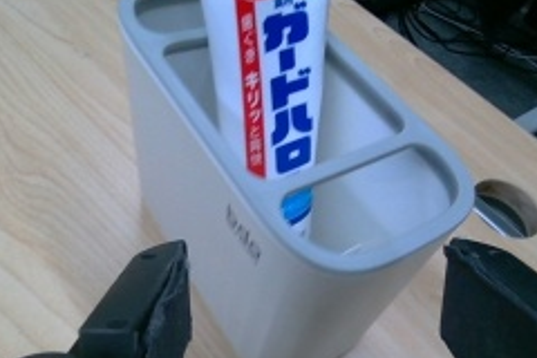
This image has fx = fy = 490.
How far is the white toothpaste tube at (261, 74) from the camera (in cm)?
18.1
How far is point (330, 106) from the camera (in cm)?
21.2
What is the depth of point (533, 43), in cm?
165.1
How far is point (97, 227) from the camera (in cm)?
26.0
